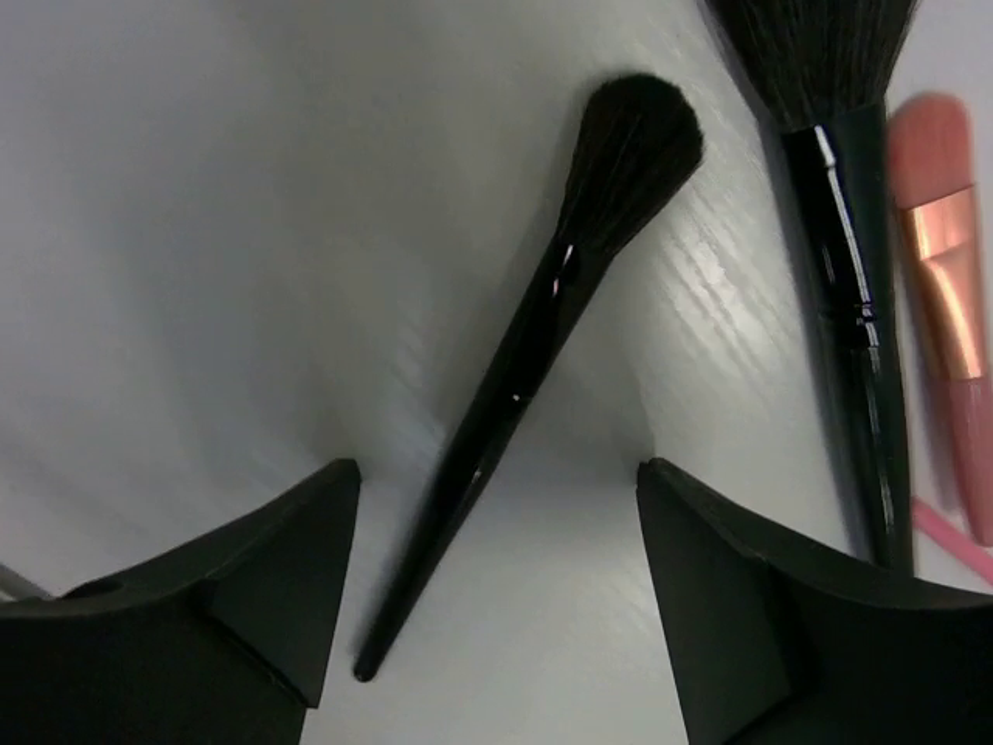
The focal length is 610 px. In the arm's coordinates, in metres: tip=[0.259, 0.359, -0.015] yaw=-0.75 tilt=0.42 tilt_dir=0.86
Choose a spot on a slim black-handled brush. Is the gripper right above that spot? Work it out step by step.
Slim black-handled brush: at (528, 365)
Where the gripper would land: (496, 468)
Offset right in the image: about 0.007 m
Offset up in the image: about 0.029 m
Image right, in the arm's axes = (cos(yaw), sin(yaw)) = (cos(-0.75), sin(-0.75)) = (0.732, -0.682)
Image up, in the arm's axes = (-sin(yaw), cos(yaw)) = (0.682, 0.732)
Move = offset right * image right + offset up * image up = 0.007 * (0.732, -0.682) + 0.029 * (0.682, 0.732) = (0.025, 0.016) m
Goal = tip + move = (0.259, 0.359) + (0.025, 0.016) = (0.284, 0.375) m
Distance to move = sqrt(0.025^2 + 0.016^2) = 0.030 m
Lined up (within 0.02 m)? 0.030 >= 0.02, so no
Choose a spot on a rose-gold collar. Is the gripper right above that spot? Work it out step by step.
Rose-gold collar: at (939, 233)
Where the gripper would land: (496, 468)
Offset right in the image: about 0.087 m
Offset up in the image: about 0.059 m
Image right, in the arm's axes = (cos(yaw), sin(yaw)) = (cos(-0.75), sin(-0.75)) = (0.732, -0.682)
Image up, in the arm's axes = (-sin(yaw), cos(yaw)) = (0.682, 0.732)
Move = offset right * image right + offset up * image up = 0.087 * (0.732, -0.682) + 0.059 * (0.682, 0.732) = (0.104, -0.016) m
Goal = tip + move = (0.259, 0.359) + (0.104, -0.016) = (0.363, 0.343) m
Distance to move = sqrt(0.104^2 + (-0.016)^2) = 0.105 m
Lined up (within 0.02 m)? 0.105 >= 0.02, so no
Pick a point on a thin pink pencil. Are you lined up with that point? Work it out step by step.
Thin pink pencil: at (950, 540)
Where the gripper would land: (496, 468)
Offset right in the image: about 0.117 m
Offset up in the image: about -0.021 m
Image right, in the arm's axes = (cos(yaw), sin(yaw)) = (cos(-0.75), sin(-0.75)) = (0.732, -0.682)
Image up, in the arm's axes = (-sin(yaw), cos(yaw)) = (0.682, 0.732)
Move = offset right * image right + offset up * image up = 0.117 * (0.732, -0.682) + (-0.021) * (0.682, 0.732) = (0.071, -0.095) m
Goal = tip + move = (0.259, 0.359) + (0.071, -0.095) = (0.330, 0.264) m
Distance to move = sqrt(0.071^2 + (-0.095)^2) = 0.119 m
Lined up (within 0.02 m)? 0.119 >= 0.02, so no
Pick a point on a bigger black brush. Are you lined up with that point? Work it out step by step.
Bigger black brush: at (846, 295)
Where the gripper would land: (496, 468)
Offset right in the image: about 0.070 m
Offset up in the image: about 0.047 m
Image right, in the arm's axes = (cos(yaw), sin(yaw)) = (cos(-0.75), sin(-0.75)) = (0.732, -0.682)
Image up, in the arm's axes = (-sin(yaw), cos(yaw)) = (0.682, 0.732)
Move = offset right * image right + offset up * image up = 0.070 * (0.732, -0.682) + 0.047 * (0.682, 0.732) = (0.083, -0.013) m
Goal = tip + move = (0.259, 0.359) + (0.083, -0.013) = (0.342, 0.346) m
Distance to move = sqrt(0.083^2 + (-0.013)^2) = 0.084 m
Lined up (within 0.02 m)? 0.084 >= 0.02, so no
